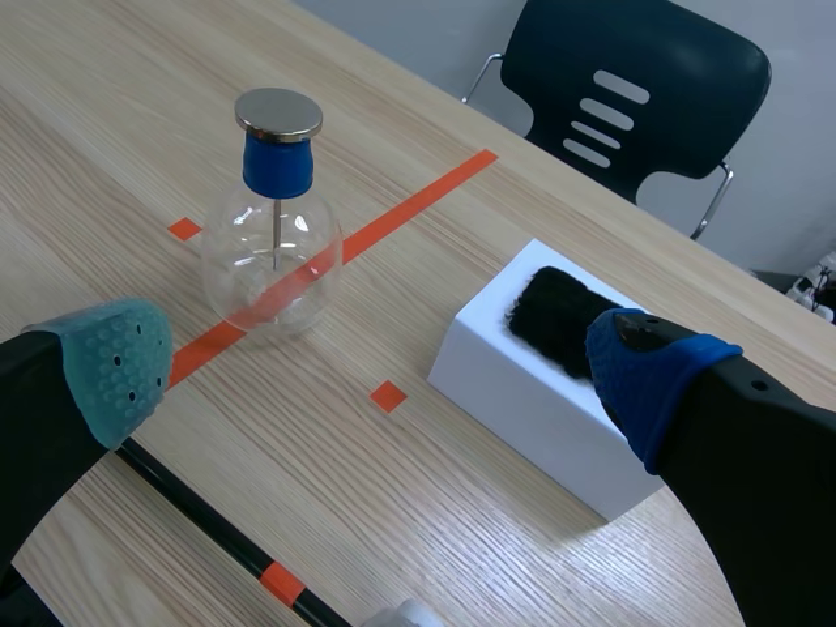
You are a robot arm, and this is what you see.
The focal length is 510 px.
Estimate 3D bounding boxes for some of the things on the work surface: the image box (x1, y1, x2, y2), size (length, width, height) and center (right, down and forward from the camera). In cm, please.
- clear glass jar: [201, 182, 342, 333]; [8.6, 4.3, 10.4]; [-9.5, -2.5, 33.8] cm

